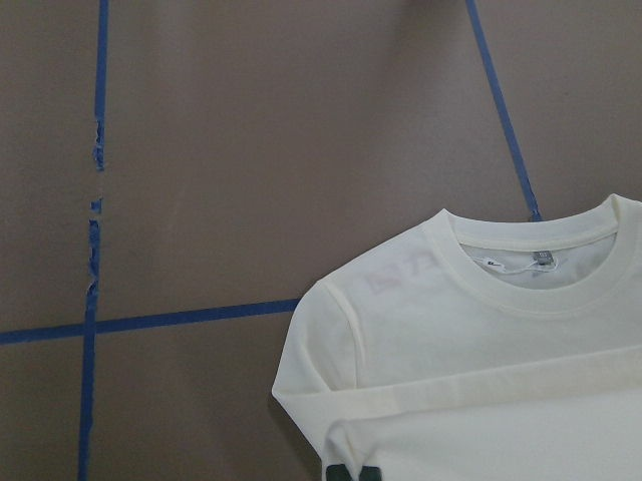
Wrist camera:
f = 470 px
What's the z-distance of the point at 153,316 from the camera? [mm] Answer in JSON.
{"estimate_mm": 390}
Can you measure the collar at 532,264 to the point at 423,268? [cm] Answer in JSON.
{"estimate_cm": 9.9}
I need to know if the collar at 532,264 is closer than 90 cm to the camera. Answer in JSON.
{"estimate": true}
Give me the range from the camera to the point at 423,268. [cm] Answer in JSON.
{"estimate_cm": 40.0}
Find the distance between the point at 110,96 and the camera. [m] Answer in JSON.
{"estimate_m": 0.459}
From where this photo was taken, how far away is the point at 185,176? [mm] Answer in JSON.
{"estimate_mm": 433}
